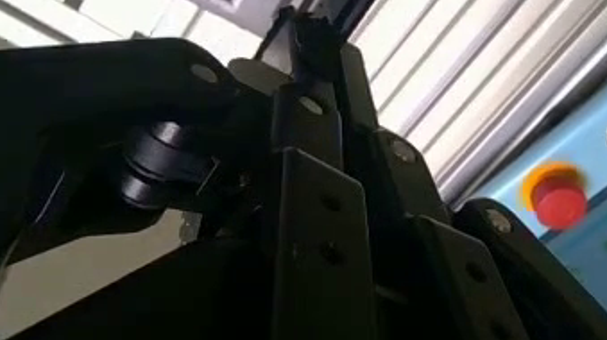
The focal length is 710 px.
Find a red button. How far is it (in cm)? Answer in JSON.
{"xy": [557, 195], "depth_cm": 38.2}
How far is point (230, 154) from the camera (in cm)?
11.0
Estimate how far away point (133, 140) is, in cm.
10.3
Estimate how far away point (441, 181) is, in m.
0.437
